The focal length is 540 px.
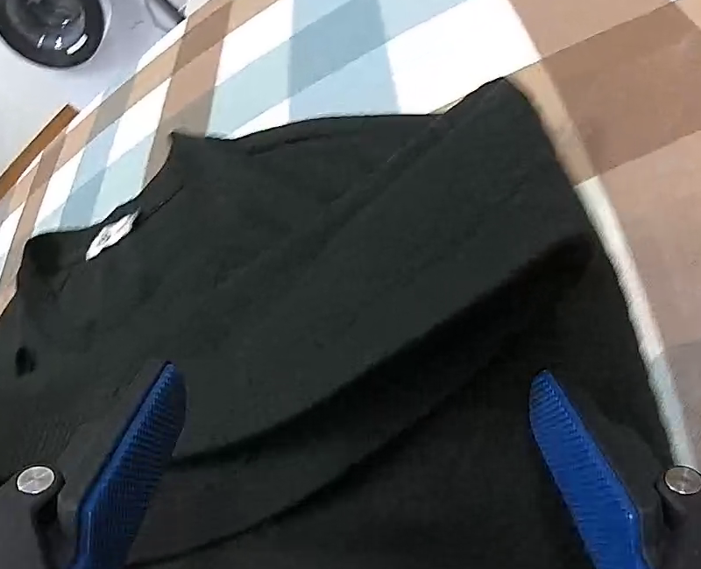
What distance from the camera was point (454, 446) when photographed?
0.513 feet

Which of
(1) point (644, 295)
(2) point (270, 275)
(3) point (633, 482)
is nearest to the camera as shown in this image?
(3) point (633, 482)

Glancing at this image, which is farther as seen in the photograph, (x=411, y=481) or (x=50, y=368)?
(x=50, y=368)

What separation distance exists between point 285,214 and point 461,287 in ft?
0.33

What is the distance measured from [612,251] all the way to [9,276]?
524 mm

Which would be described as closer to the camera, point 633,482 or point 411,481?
point 633,482

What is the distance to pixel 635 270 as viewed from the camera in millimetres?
150

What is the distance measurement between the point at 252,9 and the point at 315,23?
0.346 feet

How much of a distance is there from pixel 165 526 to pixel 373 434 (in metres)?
0.10

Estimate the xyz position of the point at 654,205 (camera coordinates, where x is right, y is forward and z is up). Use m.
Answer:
(0.100, 0.153, 0.024)

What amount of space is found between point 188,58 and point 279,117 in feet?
0.62

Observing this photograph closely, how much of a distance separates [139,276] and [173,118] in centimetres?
15.4

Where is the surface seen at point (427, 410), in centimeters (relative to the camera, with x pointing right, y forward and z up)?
(2.3, 16.0, -3.9)

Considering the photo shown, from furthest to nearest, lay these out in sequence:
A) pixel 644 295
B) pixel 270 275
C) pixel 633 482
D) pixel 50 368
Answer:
pixel 50 368
pixel 270 275
pixel 644 295
pixel 633 482

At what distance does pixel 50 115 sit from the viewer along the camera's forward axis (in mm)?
2029

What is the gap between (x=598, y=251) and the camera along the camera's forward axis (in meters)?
0.16

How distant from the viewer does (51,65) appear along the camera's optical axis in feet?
5.67

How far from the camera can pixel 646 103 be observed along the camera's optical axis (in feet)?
0.55

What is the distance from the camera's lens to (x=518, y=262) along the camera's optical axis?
0.15 m

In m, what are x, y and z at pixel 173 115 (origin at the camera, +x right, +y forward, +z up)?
(-0.138, 0.381, 0.129)

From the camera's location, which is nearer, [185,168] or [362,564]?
[362,564]

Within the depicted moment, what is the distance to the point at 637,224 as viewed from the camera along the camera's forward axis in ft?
0.51

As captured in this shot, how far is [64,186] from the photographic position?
1.519ft
